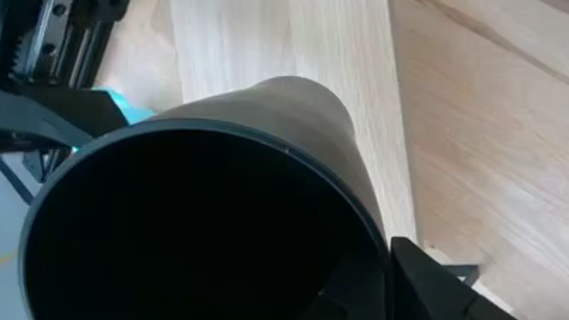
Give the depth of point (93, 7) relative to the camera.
245 mm

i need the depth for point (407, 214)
291 mm

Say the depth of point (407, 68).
440 mm

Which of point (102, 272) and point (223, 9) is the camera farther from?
point (223, 9)

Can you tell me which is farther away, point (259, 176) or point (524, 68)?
point (524, 68)

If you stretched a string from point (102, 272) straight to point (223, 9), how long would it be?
299 mm

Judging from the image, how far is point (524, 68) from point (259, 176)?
312 mm

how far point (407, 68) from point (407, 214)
198 mm

